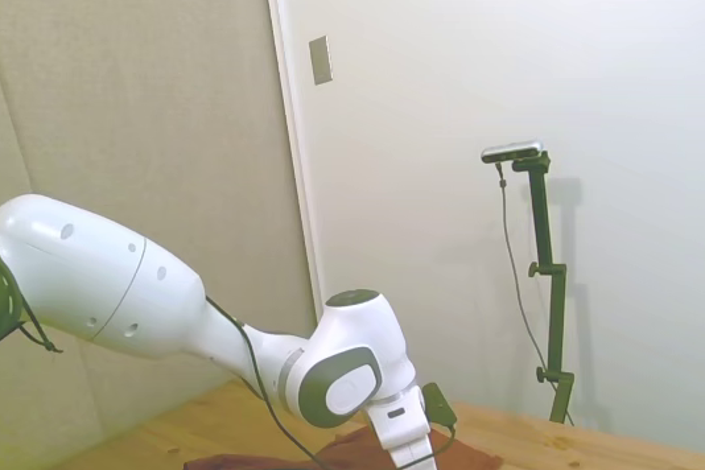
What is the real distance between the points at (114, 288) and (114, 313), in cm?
2.9
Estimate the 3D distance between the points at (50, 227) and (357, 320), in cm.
32.7
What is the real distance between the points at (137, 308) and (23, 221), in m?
0.11
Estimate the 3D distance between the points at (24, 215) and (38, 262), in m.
0.04
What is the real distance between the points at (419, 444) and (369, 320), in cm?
16.2
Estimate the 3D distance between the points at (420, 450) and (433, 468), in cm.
2.7
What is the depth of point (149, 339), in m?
0.47
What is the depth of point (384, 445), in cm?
61.8
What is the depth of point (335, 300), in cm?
62.9
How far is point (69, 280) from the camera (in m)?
0.41
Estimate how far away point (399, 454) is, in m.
0.62
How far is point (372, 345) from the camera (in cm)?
61.7
